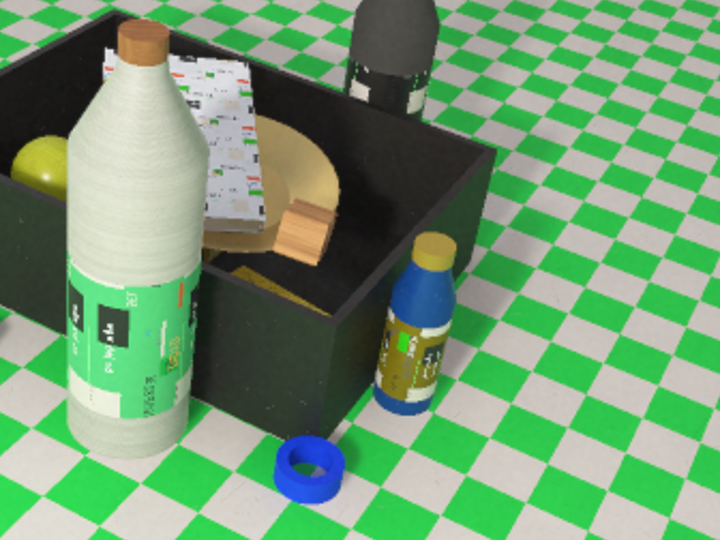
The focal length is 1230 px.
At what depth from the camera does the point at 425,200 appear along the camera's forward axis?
1101 mm

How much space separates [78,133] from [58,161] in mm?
219

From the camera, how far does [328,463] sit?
2.871 ft

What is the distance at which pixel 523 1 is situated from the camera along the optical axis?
5.339 ft

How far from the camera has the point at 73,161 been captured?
2.425 feet

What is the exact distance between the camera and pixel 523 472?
2.990 ft

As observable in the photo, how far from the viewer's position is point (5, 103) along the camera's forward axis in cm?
105.4

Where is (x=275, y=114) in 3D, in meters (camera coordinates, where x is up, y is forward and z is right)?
(0.144, 1.131, -0.079)

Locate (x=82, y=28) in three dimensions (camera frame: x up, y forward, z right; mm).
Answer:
(223, 1124, -257)

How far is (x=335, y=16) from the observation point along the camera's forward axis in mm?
1508

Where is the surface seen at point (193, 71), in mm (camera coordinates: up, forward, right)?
(170, 1044, -143)

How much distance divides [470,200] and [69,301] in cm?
37.0

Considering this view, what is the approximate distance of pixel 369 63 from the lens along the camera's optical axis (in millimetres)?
1069

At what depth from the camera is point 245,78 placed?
105.5 centimetres

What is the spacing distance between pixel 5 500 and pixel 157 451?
111 mm
